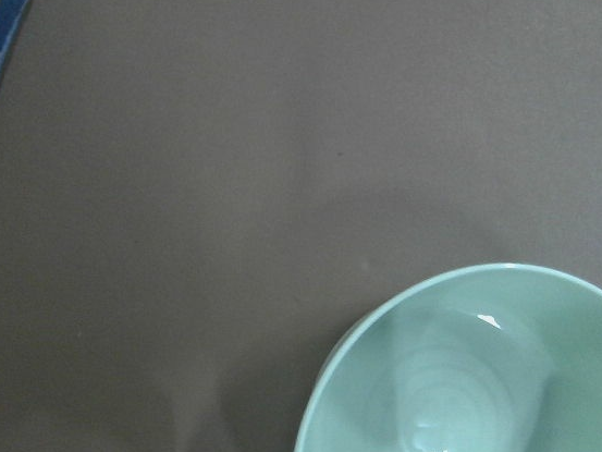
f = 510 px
<question>I'd like the distance from the camera to the spot at 422,434. Give it in cm. Return JSON.</question>
<answer>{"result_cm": 18}</answer>
<question>Depth of the bowl seen at 476,394 from the viewer (cm)? Return JSON.</question>
<answer>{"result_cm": 19}</answer>
<question>What is the Euclidean distance between the bowl seen at 476,394 and the spot at 159,65 (cm)? Return JSON.</question>
<answer>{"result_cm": 17}</answer>
